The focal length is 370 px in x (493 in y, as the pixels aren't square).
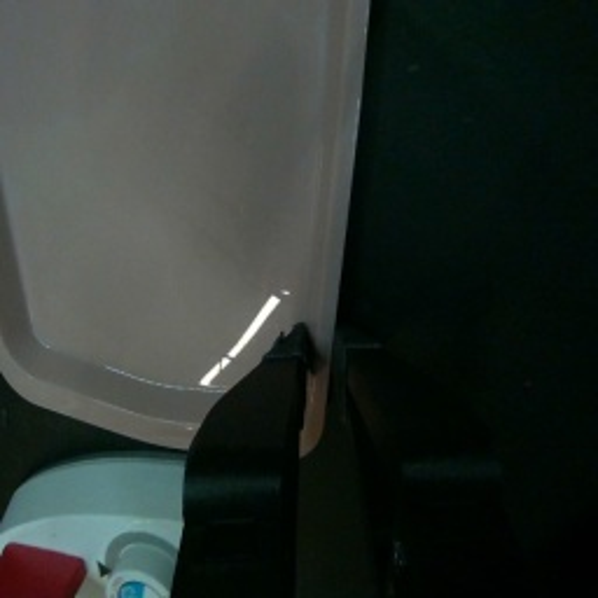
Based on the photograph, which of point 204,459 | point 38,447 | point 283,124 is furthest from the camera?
point 38,447

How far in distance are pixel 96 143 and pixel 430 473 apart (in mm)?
130

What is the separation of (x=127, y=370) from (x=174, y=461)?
0.04 m

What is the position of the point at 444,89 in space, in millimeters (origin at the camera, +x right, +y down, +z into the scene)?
(44, -47, 111)

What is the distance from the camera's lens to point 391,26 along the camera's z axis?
0.356ft

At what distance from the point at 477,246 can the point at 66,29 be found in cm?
14.7

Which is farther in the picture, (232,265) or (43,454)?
(43,454)

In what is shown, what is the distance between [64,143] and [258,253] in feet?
0.25

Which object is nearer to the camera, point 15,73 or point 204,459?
point 204,459

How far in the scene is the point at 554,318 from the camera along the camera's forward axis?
0.12m

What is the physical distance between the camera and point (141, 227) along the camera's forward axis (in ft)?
0.43

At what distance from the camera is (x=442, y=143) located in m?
0.12

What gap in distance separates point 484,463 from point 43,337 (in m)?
0.17

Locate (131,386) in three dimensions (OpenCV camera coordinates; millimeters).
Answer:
(-69, 27, 149)

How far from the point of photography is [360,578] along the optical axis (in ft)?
0.56

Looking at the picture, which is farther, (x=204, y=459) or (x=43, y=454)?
(x=43, y=454)

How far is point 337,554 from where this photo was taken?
17.0cm

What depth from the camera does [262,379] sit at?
101 millimetres

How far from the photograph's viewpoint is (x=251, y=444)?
7.5 centimetres

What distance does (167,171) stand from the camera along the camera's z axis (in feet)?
0.41

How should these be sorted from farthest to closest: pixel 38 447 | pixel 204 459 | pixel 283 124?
pixel 38 447, pixel 283 124, pixel 204 459

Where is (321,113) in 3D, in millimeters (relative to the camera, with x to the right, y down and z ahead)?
(6, -43, 115)
